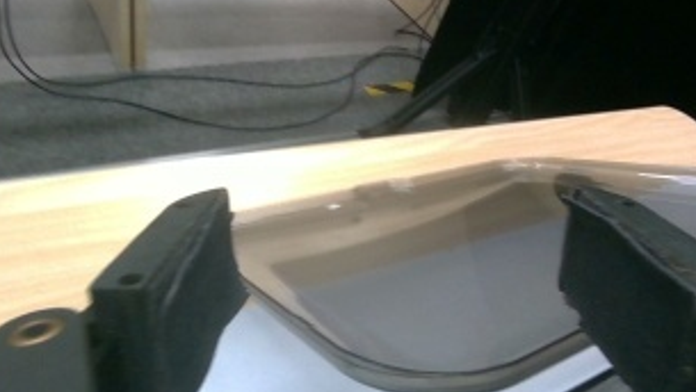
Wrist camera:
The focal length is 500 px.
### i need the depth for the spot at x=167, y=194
0.241 metres

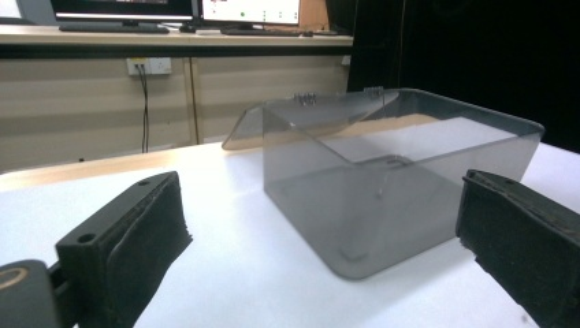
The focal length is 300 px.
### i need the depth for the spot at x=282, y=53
1.163 metres

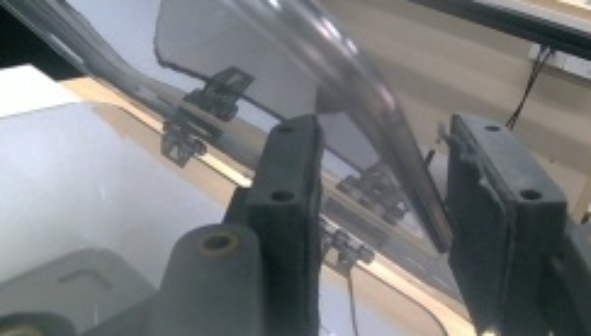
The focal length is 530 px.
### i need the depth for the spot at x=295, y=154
0.088 metres

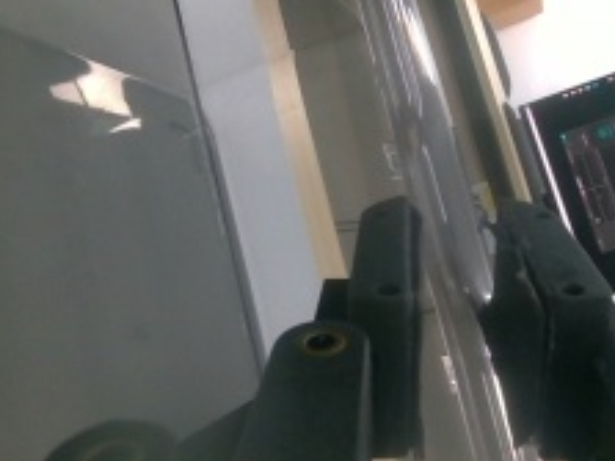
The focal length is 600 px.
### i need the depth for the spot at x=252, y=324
0.305 metres

